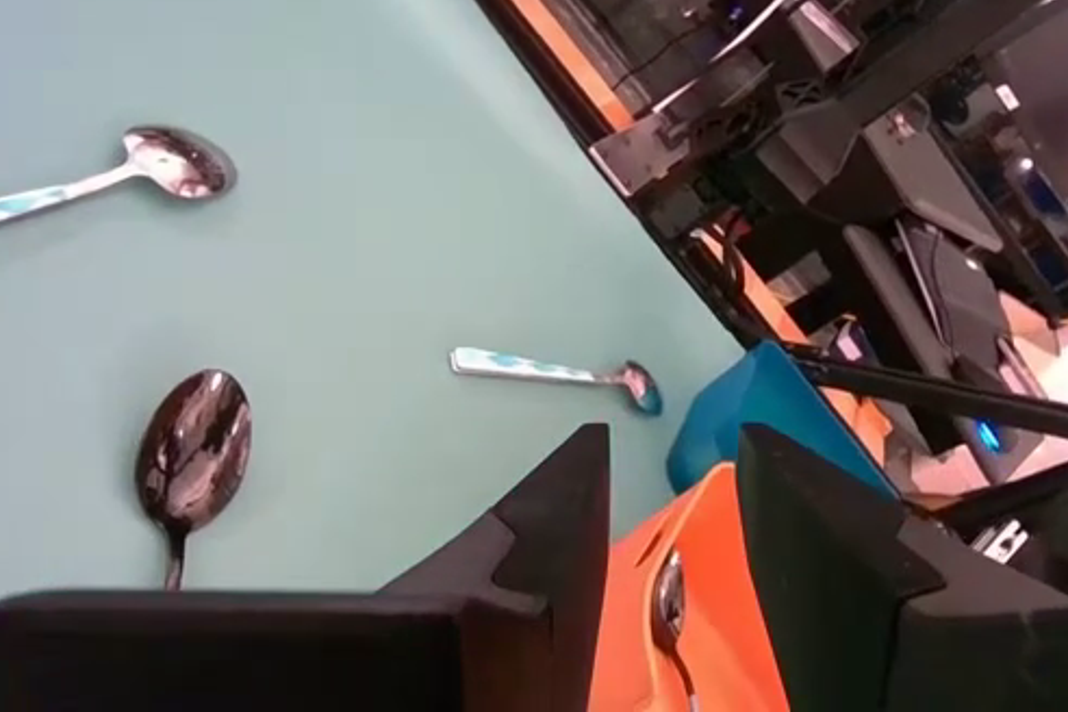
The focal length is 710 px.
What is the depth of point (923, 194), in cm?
92.1
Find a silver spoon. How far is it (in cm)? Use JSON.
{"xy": [168, 159], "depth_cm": 29.3}
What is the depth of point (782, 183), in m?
0.53
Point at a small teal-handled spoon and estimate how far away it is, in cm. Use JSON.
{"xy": [558, 374], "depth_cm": 41.0}
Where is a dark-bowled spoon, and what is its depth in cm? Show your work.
Location: (194, 452)
Edge pixels: (139, 445), (230, 500)
Apparent size = √((230 − 139)² + (500 − 445)²) = 106 px
Actual size ≈ 3.4 cm
Depth = focal length × actual size ÷ apparent size = 710 × 3.4 ÷ 106 = 22.8 cm
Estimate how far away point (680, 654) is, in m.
0.38
